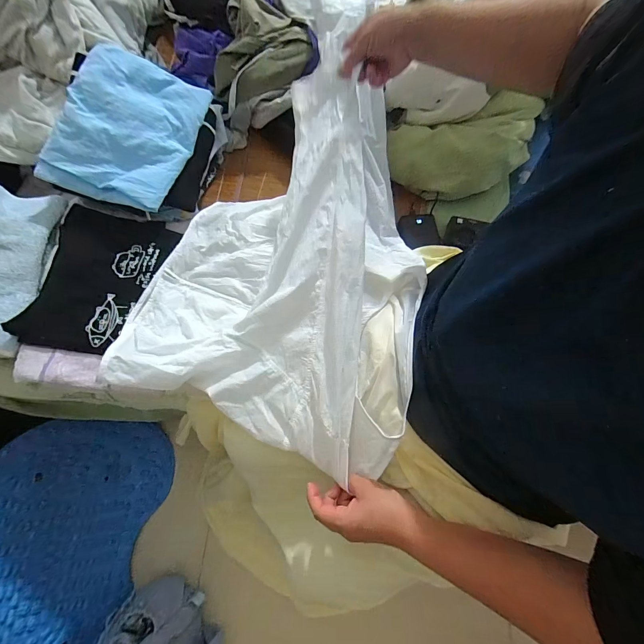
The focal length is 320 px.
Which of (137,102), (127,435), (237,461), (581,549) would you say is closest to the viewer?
(581,549)

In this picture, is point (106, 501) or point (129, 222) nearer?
point (129, 222)

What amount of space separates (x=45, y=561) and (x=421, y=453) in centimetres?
86.2

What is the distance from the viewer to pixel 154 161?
0.558 meters

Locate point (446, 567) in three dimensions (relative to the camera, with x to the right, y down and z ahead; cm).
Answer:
(13.1, 25.8, 33.4)

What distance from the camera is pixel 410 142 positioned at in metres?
0.622

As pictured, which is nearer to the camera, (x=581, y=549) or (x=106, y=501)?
(x=581, y=549)

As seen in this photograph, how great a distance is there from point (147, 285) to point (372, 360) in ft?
1.318

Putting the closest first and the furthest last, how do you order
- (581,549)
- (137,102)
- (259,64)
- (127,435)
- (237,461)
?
(581,549) → (237,461) → (137,102) → (259,64) → (127,435)

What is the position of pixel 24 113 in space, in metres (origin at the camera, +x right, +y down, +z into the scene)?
(-0.549, -0.385, 0.588)

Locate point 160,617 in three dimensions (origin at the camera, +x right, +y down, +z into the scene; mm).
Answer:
(-360, 656, 708)

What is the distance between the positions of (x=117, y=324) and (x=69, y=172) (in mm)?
271

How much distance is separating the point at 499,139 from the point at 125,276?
728 mm

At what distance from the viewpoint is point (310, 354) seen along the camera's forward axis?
1.442 feet

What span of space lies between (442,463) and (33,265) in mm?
711

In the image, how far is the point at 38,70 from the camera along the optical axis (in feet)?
1.967

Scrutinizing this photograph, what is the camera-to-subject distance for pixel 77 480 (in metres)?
0.775

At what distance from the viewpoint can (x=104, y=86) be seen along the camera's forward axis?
536 millimetres

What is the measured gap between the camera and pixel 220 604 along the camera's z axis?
80.7 cm

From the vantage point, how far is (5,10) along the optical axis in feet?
1.757

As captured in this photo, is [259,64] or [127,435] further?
[127,435]

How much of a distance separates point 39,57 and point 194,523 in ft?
3.774

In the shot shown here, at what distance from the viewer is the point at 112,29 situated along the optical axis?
2.081ft
